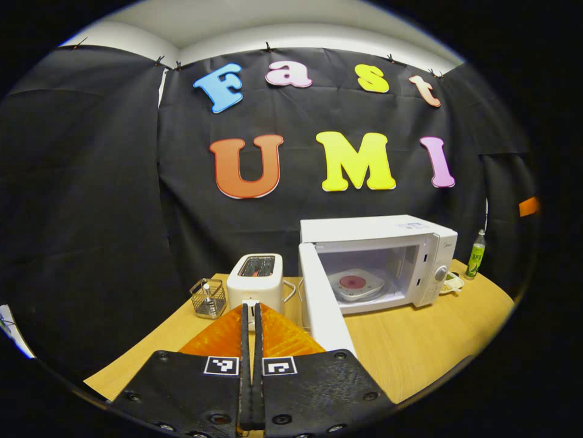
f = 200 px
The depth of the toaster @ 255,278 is thirty-nine centimetres.
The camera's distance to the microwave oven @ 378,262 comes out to fifty-eight centimetres.
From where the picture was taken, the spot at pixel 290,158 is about seventy-six centimetres away.
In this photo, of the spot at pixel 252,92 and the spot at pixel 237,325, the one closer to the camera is the spot at pixel 237,325.
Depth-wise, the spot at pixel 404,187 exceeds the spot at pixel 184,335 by forty-five centimetres.
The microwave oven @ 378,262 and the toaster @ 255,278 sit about forty-one centimetres from each other.
